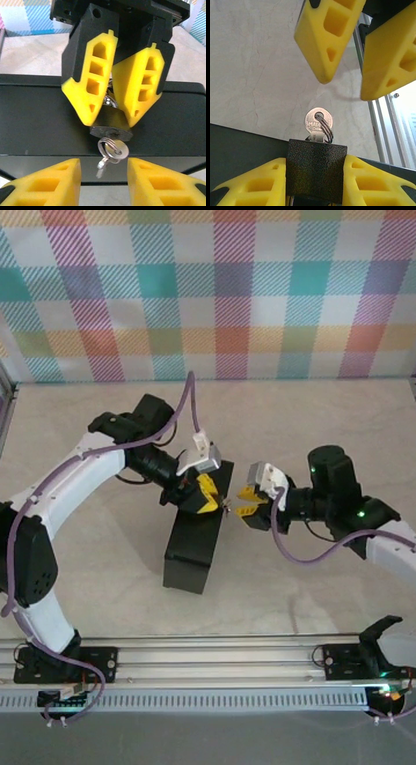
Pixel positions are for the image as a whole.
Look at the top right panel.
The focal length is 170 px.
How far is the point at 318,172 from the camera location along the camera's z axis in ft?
0.273

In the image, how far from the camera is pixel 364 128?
35.3 cm

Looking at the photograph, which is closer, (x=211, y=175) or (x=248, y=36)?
(x=211, y=175)

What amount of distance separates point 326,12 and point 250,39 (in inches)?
12.99

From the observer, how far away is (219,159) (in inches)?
3.82

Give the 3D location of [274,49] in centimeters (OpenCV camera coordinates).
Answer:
(-8.3, -11.5, 37.0)

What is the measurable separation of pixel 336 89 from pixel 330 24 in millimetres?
293

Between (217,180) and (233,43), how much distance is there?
12.61 inches

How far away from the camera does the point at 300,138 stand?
30.2 cm

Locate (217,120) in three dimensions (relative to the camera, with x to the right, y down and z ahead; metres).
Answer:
(-0.153, 0.027, 0.273)

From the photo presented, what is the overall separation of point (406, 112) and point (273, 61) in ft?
1.095

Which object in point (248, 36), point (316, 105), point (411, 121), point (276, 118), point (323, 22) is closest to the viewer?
point (323, 22)

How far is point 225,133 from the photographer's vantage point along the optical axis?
0.340ft

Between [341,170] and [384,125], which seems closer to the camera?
[341,170]

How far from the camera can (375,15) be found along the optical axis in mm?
133

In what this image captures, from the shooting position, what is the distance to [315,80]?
36.8 centimetres

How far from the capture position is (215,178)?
0.302 feet
